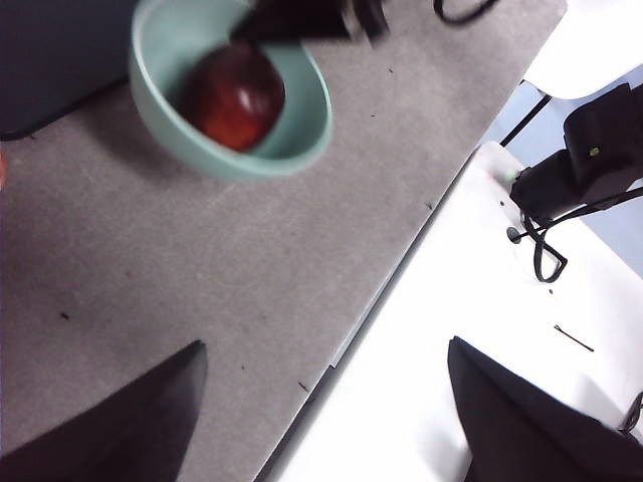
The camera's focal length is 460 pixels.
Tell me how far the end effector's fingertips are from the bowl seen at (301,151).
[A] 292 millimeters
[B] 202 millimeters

[B] 202 millimeters

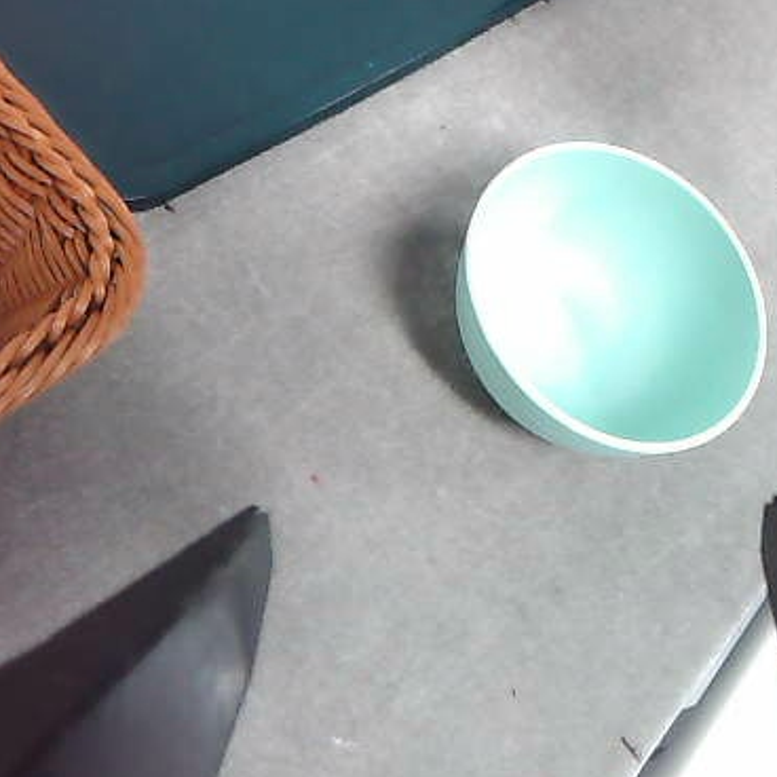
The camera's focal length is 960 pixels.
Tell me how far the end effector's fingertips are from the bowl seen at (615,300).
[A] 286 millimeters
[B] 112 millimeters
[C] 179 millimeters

[A] 286 millimeters

